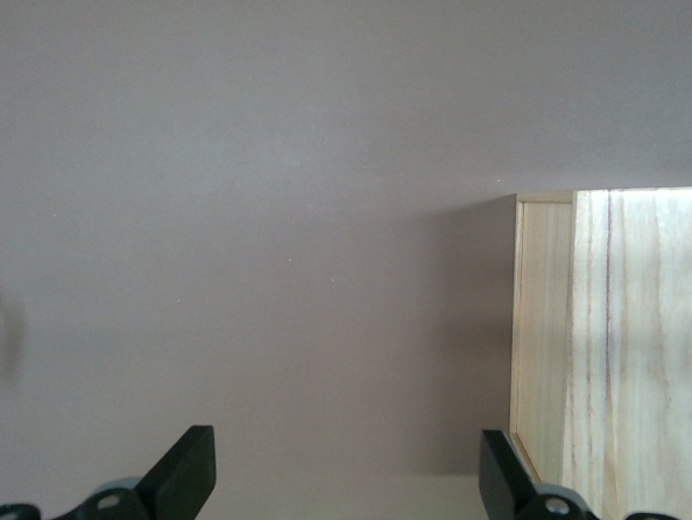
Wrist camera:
Compared with the jaws, is the wooden box @ 630,350 on the left or the right?
right
What's the remaining forward stroke to the wooden box @ 630,350? Roughly is fine. Spell it out.
twenty-four centimetres
